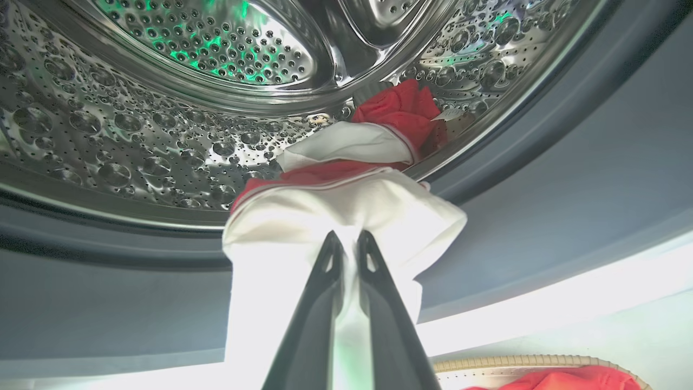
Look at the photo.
Query: Pixel (178, 334) vs pixel (269, 113): is the first one farther from the camera?
Options: No | Yes
Result: No
Query: I'd like the distance from the camera to pixel (181, 52).
Options: 34 centimeters | 20 centimeters
Result: 34 centimeters
Query: depth check: pixel (335, 49) vs pixel (91, 265), which is farther
Options: pixel (335, 49) | pixel (91, 265)
Result: pixel (335, 49)
Query: Which one is deeper in the image, pixel (161, 355) or pixel (301, 119)?
Options: pixel (161, 355) | pixel (301, 119)
Result: pixel (301, 119)
Query: Q: distance between pixel (91, 265) and pixel (181, 52)?
Options: 60 centimeters | 9 centimeters | 32 centimeters | 17 centimeters
Result: 32 centimeters
Query: How far is pixel (178, 334) to pixel (161, 355)? Roughly is fine.
Result: 1 centimeter
